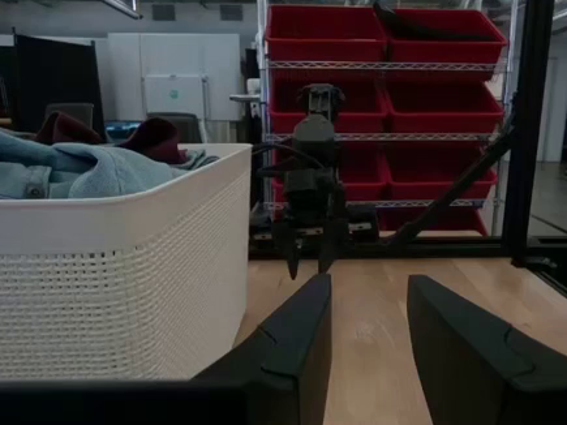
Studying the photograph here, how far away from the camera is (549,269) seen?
0.70 m

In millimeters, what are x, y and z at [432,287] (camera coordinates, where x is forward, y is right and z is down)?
(93, 34, 17)

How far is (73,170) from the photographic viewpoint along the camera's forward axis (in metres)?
0.27

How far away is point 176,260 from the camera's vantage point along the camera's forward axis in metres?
0.28

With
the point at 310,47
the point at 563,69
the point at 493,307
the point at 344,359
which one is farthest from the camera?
the point at 563,69

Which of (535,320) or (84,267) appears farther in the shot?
(535,320)

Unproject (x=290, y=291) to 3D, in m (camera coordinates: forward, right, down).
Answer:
(0.614, 0.011, 0.115)

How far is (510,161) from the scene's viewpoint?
706 millimetres

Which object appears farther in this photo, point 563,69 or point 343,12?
point 563,69

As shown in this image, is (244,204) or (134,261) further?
(244,204)

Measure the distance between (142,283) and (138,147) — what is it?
0.14m

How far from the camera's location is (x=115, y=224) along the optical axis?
0.20 m

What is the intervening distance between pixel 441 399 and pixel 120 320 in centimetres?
17.2

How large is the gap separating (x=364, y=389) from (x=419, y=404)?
0.173 ft

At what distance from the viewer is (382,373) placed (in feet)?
1.35

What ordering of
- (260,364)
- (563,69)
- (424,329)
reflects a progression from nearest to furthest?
(260,364) < (424,329) < (563,69)

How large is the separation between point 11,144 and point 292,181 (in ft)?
1.05

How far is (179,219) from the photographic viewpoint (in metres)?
0.27

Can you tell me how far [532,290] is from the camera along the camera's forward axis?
58.4cm

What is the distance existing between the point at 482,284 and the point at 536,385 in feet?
2.07

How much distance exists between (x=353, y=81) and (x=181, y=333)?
881 mm

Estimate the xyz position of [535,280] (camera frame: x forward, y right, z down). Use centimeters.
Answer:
(61.6, 39.5, 10.8)

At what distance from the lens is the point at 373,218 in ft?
1.88
